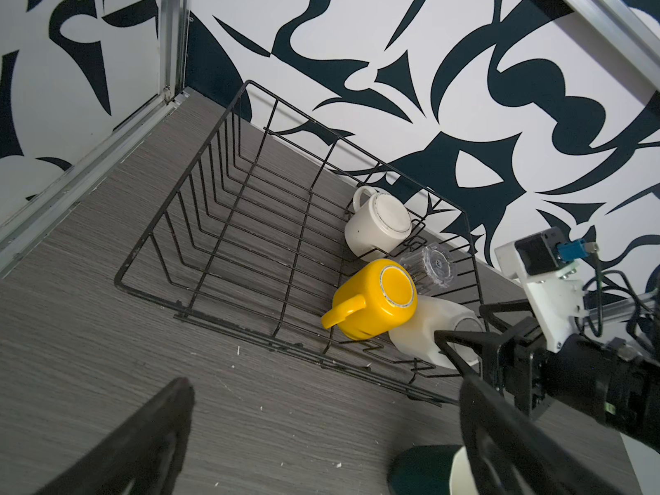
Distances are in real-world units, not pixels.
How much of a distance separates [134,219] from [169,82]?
0.30 metres

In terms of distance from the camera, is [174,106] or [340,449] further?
[174,106]

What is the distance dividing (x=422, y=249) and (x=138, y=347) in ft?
1.24

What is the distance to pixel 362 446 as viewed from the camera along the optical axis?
35.9 centimetres

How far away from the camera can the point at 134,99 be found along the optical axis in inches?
17.90

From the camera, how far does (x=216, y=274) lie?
36.1 centimetres

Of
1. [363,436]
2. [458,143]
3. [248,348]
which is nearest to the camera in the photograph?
[248,348]

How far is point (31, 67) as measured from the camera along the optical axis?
27.4 cm

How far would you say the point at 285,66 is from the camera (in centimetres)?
47.8

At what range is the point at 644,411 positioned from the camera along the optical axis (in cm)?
20.4

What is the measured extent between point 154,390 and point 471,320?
14.08 inches

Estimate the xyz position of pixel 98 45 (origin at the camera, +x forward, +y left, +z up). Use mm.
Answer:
(339, 301, 246)

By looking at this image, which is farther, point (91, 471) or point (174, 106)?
point (174, 106)

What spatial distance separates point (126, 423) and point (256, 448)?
0.924 ft

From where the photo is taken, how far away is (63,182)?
37.4cm

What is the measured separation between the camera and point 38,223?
33.1cm

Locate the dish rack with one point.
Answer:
(216, 172)

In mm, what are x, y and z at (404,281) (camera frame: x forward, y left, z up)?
(345, -91, -38)
